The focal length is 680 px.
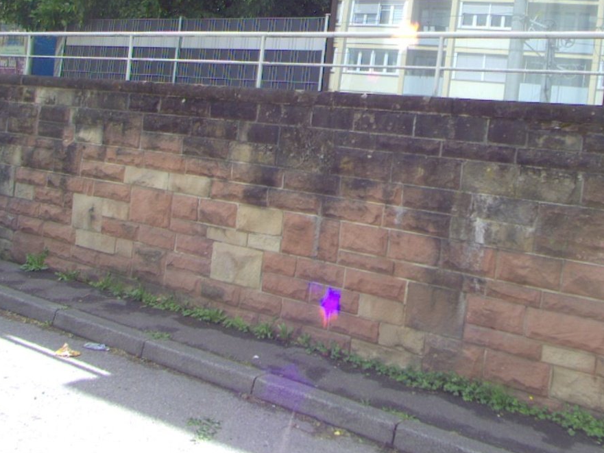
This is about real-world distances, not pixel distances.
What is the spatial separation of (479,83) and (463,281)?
13.8 feet

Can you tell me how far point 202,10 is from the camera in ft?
32.4

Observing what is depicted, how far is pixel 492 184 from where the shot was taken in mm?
4268

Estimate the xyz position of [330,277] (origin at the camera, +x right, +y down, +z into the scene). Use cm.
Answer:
(21, 35, 494)

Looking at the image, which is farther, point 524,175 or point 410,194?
point 410,194

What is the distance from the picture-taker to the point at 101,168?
632 centimetres

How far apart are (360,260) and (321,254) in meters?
0.35

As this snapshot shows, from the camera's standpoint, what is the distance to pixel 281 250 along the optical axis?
524 cm

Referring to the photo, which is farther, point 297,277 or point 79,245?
point 79,245

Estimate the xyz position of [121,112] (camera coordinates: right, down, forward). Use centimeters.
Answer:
(-163, -100, 621)

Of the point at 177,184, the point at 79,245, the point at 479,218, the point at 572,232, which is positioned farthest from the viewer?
the point at 79,245

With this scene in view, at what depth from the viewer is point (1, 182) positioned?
718 cm

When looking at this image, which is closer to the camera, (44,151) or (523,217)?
(523,217)

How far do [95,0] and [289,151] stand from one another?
673 cm

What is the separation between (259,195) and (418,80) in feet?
10.9

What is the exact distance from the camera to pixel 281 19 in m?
8.85

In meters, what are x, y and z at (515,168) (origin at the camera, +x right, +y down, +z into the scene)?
(1.35, -0.35, 4.17)

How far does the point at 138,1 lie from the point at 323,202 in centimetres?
718

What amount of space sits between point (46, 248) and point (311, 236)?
3092 mm

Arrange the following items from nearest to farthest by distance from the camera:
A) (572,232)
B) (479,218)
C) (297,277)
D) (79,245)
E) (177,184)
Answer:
(572,232)
(479,218)
(297,277)
(177,184)
(79,245)

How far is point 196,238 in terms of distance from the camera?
569 cm

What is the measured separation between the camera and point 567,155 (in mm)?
3987

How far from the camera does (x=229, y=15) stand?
10288 millimetres
